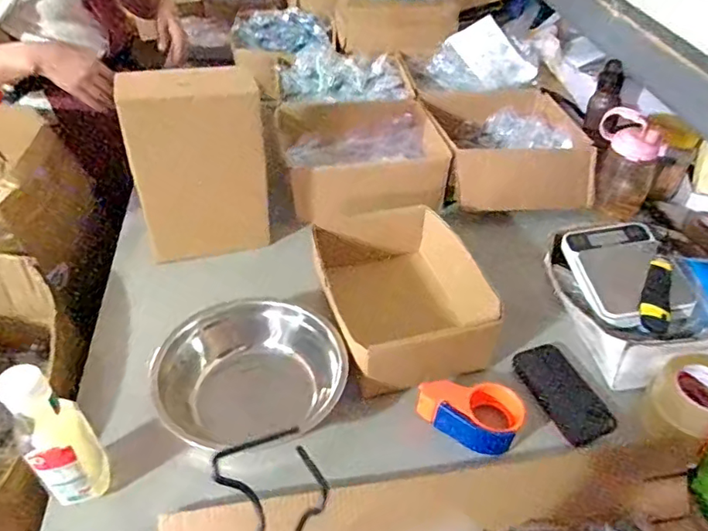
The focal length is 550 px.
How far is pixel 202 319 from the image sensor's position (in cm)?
78.1

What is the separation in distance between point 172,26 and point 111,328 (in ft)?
2.77

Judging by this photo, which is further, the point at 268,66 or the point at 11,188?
the point at 268,66

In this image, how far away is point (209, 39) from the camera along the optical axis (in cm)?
152.6

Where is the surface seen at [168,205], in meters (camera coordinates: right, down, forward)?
(-0.304, -0.098, 0.922)

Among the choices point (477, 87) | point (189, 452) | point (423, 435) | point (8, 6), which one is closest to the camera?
point (189, 452)

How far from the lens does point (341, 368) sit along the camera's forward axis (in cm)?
73.1

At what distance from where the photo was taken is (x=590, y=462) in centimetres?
71.1

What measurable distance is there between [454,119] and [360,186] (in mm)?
429

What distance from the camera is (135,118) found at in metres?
0.85

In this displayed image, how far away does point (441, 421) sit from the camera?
72.1 cm

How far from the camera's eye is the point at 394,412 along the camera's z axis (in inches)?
35.28

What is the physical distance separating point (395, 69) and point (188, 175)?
688 mm

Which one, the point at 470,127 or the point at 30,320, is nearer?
the point at 30,320

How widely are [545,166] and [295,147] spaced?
538mm

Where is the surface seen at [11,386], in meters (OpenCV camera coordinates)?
(-0.331, 0.119, 0.543)

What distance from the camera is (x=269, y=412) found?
30.06 inches

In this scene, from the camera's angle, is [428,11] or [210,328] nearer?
[210,328]

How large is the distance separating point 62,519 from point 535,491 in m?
0.58

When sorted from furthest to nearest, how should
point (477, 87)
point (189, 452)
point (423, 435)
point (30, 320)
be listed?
point (477, 87) → point (30, 320) → point (423, 435) → point (189, 452)

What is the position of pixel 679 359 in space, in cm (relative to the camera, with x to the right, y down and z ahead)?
(46.0, 13.2, 74.3)

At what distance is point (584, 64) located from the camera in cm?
139.4

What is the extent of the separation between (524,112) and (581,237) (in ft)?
1.65
